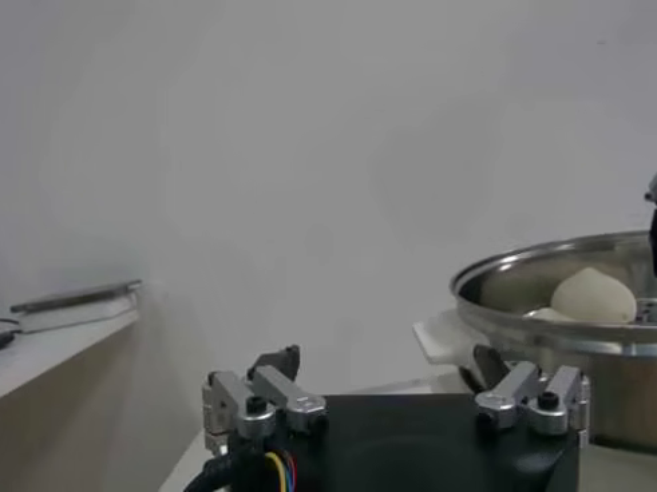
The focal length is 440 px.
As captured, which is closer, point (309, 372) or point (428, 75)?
point (428, 75)

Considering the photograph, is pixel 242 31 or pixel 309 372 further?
pixel 309 372

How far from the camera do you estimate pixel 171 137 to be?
66.1 cm

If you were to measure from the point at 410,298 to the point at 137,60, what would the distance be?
20.81 inches

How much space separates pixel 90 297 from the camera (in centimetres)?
62.5

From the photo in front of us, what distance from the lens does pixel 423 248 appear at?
2.167 feet

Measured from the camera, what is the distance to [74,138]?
0.67m

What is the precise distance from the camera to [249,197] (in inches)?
26.20

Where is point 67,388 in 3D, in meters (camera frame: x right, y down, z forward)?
(-0.404, 0.221, 0.711)

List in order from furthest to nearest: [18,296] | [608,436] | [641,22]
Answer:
1. [18,296]
2. [641,22]
3. [608,436]

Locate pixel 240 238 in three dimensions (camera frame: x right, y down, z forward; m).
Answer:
(-0.131, -0.011, 0.673)

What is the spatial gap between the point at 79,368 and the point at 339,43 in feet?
2.06

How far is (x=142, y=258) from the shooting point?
684mm

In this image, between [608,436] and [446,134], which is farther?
[446,134]

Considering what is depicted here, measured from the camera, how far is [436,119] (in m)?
0.64

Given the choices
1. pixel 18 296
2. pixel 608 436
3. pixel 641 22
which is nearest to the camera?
pixel 608 436

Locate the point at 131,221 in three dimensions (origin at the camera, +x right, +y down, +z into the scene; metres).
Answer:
(-0.291, -0.037, 0.678)

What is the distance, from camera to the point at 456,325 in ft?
1.08

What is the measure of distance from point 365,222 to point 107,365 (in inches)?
17.98

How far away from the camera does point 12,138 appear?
0.67m

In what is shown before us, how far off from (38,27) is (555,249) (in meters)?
0.75

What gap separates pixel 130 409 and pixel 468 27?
77.5cm

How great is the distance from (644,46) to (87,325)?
2.891ft
